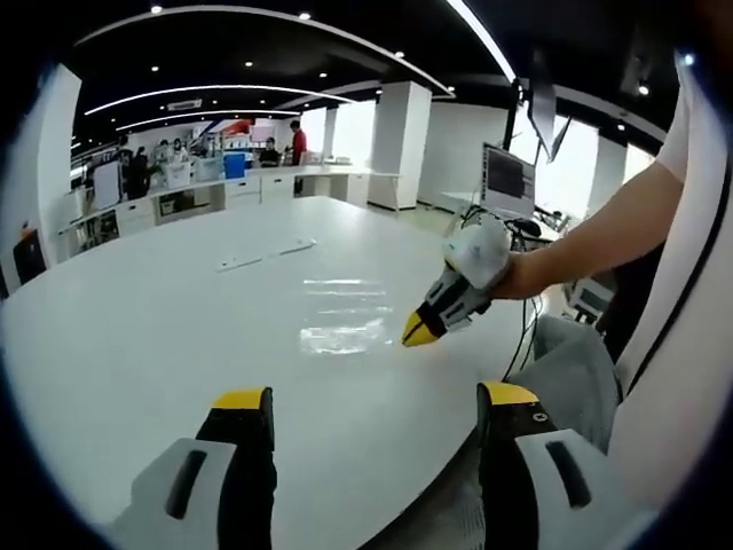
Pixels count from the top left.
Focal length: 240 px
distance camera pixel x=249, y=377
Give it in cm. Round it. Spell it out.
twenty-seven centimetres

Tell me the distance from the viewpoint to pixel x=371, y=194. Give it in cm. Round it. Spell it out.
four hundred fifty-six centimetres

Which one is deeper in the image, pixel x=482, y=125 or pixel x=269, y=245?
pixel x=482, y=125

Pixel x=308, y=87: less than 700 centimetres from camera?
yes

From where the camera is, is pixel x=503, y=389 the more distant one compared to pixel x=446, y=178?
no

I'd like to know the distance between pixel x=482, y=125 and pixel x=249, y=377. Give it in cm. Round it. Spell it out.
five hundred eleven centimetres

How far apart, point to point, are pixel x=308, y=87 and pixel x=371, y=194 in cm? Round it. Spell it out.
three hundred thirty-six centimetres

